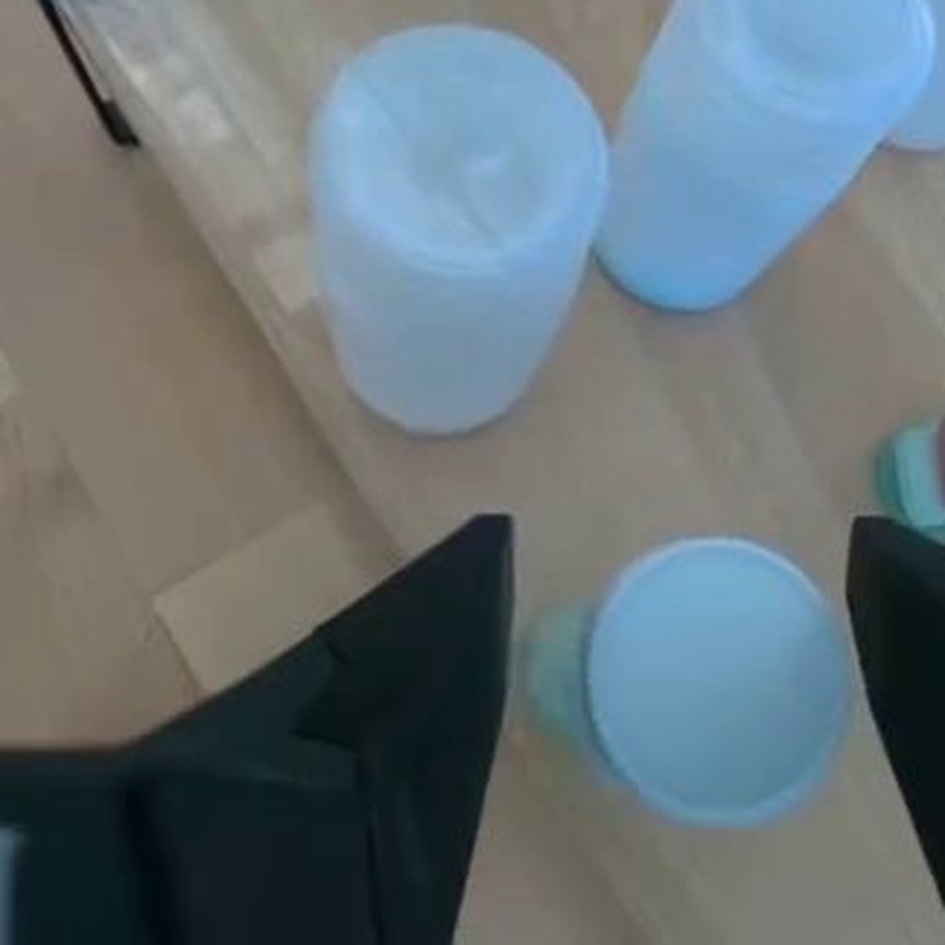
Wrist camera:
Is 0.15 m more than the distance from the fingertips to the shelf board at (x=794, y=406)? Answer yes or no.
yes
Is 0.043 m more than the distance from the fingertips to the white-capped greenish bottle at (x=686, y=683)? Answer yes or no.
yes
